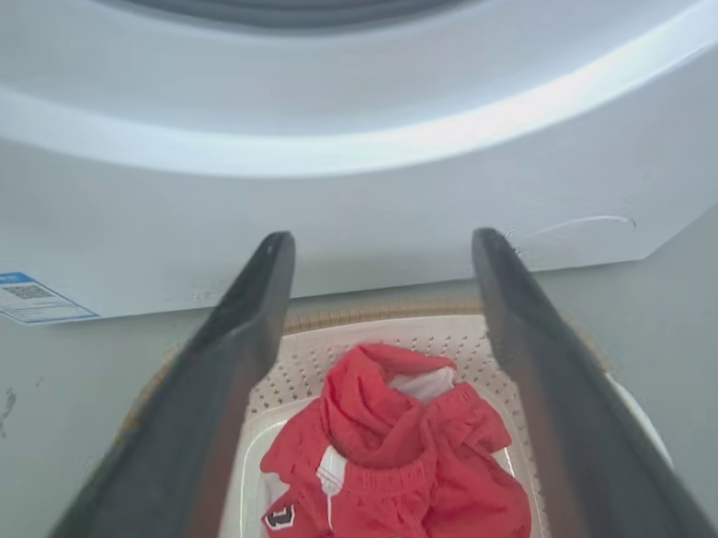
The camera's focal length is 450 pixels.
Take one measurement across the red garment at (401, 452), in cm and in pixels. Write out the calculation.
Real size ≈ 16.4 cm
Endpoints: (267, 452), (494, 452)
Size in pixels = 494 − 267 = 227 px
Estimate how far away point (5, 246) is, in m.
0.281
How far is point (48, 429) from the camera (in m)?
0.389
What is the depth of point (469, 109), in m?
0.243
